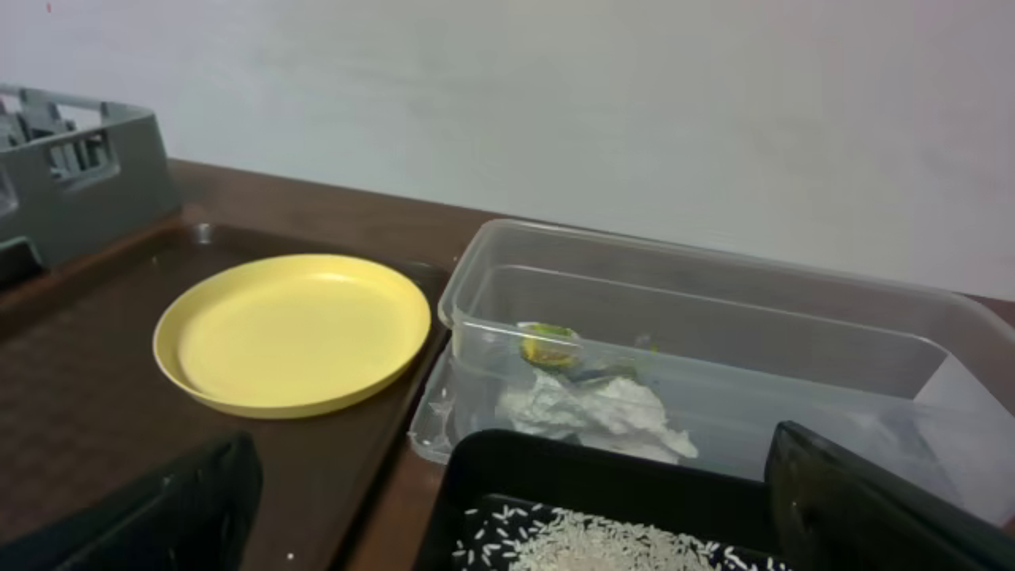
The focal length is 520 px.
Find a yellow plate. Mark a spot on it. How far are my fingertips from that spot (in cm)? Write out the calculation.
Where the fingertips would meet: pixel (501, 472), depth ~ 9.5 cm
Yellow plate: pixel (291, 335), depth ~ 37.9 cm
Forward = object depth - fingertip depth = 37.9 - 9.5 = 28.4 cm
Right of the fingertips ~ -15.6 cm
Down from the fingertips ~ 0.4 cm
Total distance = sqrt(forward**2 + right**2 + down**2) = sqrt(28.4**2 + (-15.6)**2 + 0.4**2) = 32.4 cm
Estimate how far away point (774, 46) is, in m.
0.480
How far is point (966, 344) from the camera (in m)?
0.316
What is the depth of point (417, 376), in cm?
35.2
